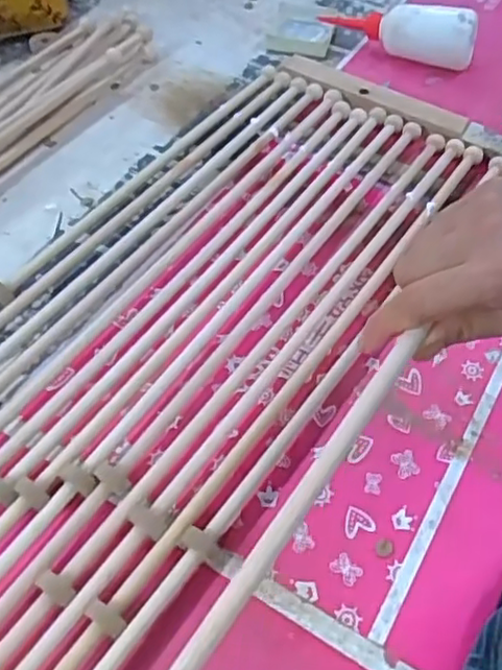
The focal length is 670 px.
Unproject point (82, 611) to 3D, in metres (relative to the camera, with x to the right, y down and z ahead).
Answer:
(-0.094, 0.156, 0.408)

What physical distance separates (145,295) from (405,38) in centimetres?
39.3

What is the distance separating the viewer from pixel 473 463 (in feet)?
1.492

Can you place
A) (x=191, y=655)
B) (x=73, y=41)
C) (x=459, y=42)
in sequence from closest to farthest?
1. (x=191, y=655)
2. (x=459, y=42)
3. (x=73, y=41)

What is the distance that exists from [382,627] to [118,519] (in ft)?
0.569

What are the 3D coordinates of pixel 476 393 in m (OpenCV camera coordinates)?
(0.168, 0.043, 0.488)

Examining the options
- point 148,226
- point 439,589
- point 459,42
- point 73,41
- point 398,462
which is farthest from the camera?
point 73,41

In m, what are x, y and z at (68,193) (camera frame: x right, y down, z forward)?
(-0.166, -0.132, 0.624)

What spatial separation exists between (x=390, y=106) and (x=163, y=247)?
0.273 m

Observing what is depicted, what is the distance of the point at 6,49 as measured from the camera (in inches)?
29.47

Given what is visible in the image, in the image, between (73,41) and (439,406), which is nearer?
(439,406)

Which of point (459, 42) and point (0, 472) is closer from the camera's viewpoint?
point (0, 472)

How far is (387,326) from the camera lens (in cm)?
33.3

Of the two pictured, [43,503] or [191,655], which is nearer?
[191,655]

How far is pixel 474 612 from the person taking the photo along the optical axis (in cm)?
40.8

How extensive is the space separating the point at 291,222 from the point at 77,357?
0.209 meters

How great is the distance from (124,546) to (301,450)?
12.9 centimetres

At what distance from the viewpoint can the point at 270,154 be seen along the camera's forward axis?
62.8 centimetres

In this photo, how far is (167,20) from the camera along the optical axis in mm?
766

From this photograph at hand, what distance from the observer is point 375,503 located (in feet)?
1.466

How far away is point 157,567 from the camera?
16.62 inches

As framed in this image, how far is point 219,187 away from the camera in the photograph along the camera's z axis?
61.4 centimetres

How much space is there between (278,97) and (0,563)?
48.4cm
